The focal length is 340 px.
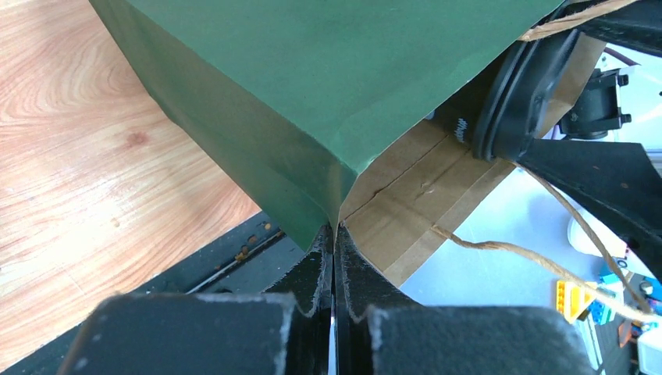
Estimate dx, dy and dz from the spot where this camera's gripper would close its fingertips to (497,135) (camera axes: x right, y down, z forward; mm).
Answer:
(95, -50, 46)

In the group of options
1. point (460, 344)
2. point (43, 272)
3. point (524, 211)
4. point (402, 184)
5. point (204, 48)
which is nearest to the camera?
point (460, 344)

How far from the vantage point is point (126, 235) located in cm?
29.7

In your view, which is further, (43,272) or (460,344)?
(43,272)

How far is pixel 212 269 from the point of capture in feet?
1.164

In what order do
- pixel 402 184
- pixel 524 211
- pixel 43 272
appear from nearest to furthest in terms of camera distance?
pixel 402 184
pixel 43 272
pixel 524 211

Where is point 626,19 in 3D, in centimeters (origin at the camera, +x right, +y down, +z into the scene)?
(12.0, -7.1, 13.8)

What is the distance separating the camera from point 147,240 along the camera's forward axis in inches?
12.05

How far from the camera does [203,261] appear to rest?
349 mm

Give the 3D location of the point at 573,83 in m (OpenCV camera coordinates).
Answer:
(0.161, -0.073, 0.227)

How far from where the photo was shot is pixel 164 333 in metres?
0.031

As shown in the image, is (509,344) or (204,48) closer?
(509,344)

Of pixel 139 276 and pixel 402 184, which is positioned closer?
pixel 402 184

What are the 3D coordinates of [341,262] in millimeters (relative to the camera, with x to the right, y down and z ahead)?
(1, 21, 98)

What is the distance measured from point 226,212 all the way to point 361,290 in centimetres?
28.6

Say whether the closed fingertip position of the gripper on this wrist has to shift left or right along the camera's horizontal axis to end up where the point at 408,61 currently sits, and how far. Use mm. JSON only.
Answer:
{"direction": "right", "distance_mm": 25}

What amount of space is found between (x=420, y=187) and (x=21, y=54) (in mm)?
311

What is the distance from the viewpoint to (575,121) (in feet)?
1.449

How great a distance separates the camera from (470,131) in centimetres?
21.3

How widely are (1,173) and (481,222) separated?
1.824 feet

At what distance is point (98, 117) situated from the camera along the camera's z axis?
0.279 metres

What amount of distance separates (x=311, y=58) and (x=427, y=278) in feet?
1.406

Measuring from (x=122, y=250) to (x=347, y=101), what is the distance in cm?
28.3

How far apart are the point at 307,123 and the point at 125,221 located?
266 millimetres

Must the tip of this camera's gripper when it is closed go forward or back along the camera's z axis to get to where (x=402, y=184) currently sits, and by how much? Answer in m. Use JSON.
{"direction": "forward", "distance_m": 0.068}

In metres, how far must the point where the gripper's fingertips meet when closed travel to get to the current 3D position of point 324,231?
0.022

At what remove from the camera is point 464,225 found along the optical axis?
50.8 centimetres
